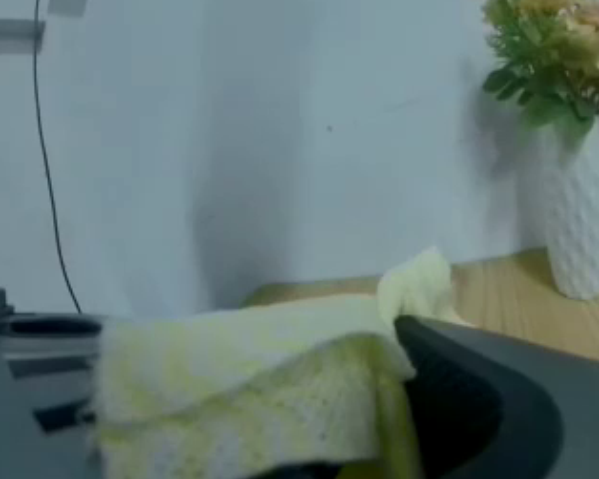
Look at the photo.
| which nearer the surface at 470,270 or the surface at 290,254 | the surface at 470,270 |
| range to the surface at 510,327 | 23.7 cm |
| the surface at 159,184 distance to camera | 59.6 cm |
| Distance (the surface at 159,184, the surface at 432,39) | 56.9 cm |
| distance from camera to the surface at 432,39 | 26.0 cm |
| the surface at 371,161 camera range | 36.5 cm |
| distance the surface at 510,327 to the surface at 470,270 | 11.5 cm |
